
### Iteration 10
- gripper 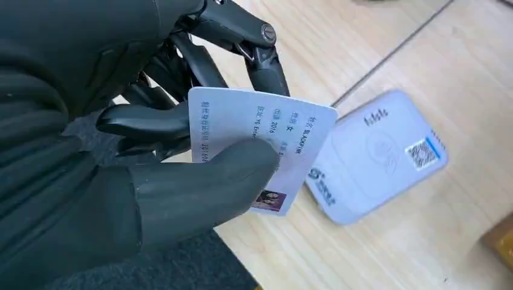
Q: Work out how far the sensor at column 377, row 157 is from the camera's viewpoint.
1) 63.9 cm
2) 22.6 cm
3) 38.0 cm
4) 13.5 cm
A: 2)
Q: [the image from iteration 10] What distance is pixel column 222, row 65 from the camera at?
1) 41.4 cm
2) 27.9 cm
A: 2)
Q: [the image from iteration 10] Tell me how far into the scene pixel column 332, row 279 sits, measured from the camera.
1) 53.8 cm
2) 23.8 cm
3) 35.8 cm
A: 2)

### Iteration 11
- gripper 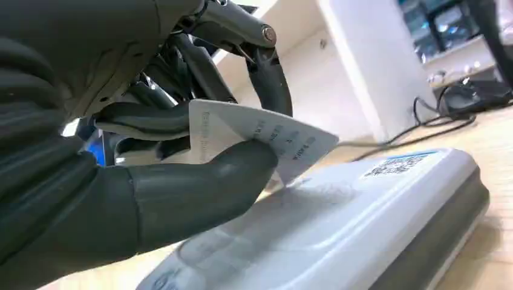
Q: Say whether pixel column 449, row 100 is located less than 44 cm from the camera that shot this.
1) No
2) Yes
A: 2)
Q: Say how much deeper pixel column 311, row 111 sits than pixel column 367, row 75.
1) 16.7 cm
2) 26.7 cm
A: 2)
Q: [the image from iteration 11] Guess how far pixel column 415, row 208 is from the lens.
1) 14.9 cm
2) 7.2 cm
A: 2)
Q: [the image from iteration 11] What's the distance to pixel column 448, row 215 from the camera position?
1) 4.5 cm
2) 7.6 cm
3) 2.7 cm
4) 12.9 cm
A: 2)
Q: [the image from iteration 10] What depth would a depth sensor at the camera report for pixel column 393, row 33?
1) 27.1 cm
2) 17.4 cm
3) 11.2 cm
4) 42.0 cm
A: 1)
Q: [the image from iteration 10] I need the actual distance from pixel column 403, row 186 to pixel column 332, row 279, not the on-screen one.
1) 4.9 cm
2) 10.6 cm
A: 2)
